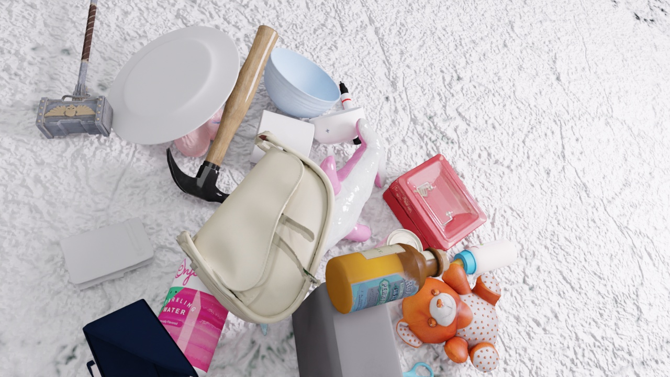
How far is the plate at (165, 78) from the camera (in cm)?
78.2
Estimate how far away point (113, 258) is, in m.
0.68
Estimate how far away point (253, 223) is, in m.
0.57
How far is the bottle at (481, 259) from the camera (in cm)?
87.5
